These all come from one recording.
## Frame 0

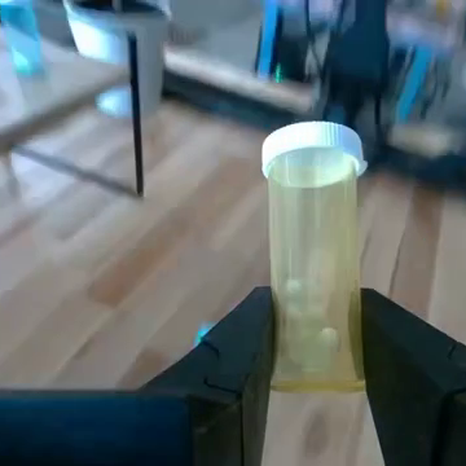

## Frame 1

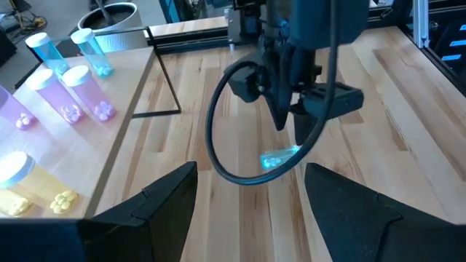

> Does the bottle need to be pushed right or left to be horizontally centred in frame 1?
right
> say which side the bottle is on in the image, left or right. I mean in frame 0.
right
